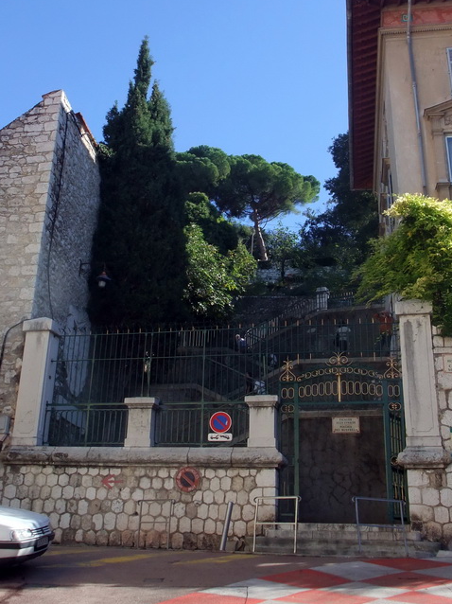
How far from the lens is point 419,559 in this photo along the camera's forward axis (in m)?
9.33

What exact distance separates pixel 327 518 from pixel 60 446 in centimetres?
655

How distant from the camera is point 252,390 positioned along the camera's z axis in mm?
13497

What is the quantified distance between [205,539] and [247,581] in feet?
10.8

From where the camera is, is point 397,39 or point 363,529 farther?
point 397,39

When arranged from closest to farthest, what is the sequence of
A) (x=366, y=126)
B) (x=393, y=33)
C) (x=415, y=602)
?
(x=415, y=602), (x=393, y=33), (x=366, y=126)

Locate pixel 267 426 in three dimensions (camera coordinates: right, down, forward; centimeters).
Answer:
(67, 203, 1107)

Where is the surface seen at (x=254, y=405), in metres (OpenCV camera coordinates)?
(0.47, 1.70, 11.15)

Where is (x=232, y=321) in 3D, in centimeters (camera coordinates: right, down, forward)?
(17, 57, 2002)

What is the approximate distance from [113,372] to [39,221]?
3837 millimetres

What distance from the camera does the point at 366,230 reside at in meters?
31.0

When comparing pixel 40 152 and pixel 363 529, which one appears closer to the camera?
pixel 363 529

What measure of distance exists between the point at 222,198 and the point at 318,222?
6651mm

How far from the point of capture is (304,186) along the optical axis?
130ft

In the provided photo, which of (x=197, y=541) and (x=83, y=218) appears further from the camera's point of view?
(x=83, y=218)

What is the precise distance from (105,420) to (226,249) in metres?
17.1

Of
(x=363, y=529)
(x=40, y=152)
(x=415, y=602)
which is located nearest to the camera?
(x=415, y=602)

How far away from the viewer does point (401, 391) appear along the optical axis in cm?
1100

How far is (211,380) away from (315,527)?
6.44 metres

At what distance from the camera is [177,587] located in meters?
7.47

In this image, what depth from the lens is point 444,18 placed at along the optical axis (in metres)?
17.9

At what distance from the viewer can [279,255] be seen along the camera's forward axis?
32.9 meters

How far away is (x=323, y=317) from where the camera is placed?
20882 mm
